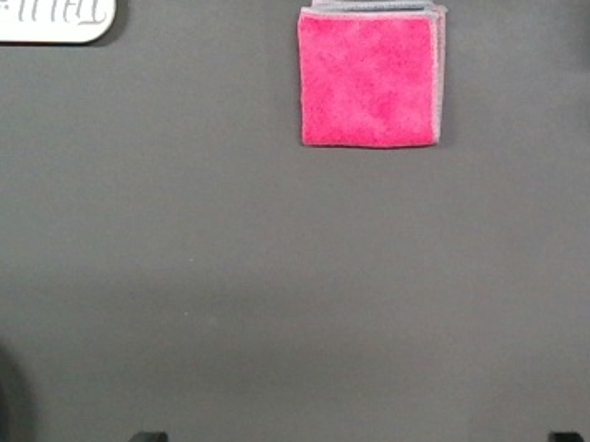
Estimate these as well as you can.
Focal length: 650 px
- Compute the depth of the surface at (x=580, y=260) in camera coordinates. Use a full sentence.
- The camera is separated from the surface at (x=580, y=260) by 560mm.
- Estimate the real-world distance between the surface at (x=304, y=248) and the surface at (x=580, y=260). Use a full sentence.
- The surface at (x=304, y=248) and the surface at (x=580, y=260) are 255mm apart.
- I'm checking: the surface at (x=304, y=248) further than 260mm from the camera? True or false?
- True
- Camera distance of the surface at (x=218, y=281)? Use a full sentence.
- The range from the camera to the surface at (x=218, y=281) is 625mm.
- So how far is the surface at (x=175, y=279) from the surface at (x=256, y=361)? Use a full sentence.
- A straight line from the surface at (x=175, y=279) to the surface at (x=256, y=361) would be 110mm long.
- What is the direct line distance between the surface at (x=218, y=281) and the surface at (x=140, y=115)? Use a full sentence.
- The surface at (x=218, y=281) and the surface at (x=140, y=115) are 168mm apart.
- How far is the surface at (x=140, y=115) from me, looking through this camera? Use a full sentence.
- The camera sees the surface at (x=140, y=115) at a depth of 612mm.
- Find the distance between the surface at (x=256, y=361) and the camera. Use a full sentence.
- The z-distance from the camera to the surface at (x=256, y=361) is 631mm.
